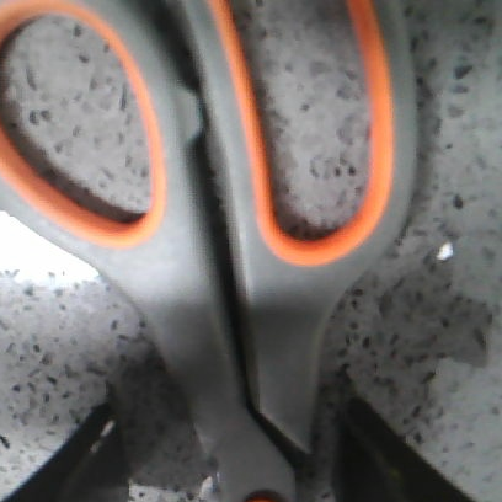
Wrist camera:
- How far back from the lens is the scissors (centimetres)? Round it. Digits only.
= 11
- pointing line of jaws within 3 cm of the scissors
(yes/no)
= Yes.
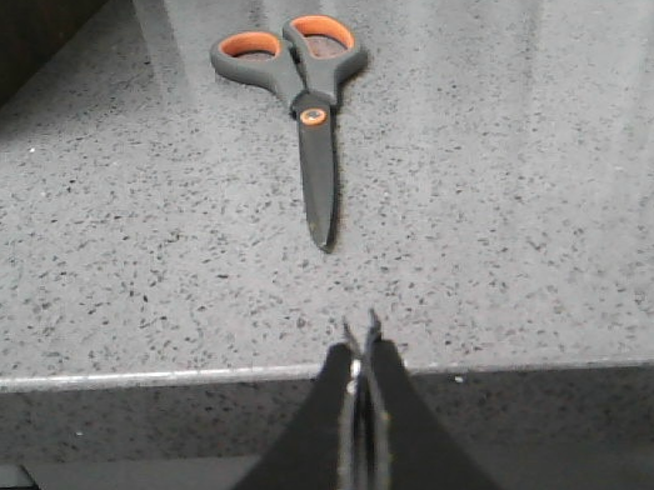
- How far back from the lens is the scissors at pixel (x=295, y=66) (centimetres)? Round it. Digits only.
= 30
